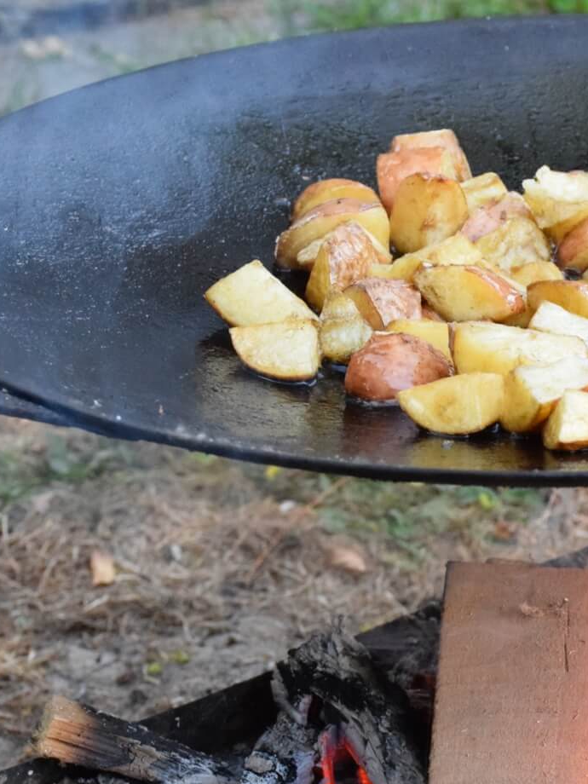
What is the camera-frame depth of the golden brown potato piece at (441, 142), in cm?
112.1
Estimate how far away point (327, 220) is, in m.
1.07
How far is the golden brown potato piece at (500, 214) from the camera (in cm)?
109.0
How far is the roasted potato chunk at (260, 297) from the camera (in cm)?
100.8
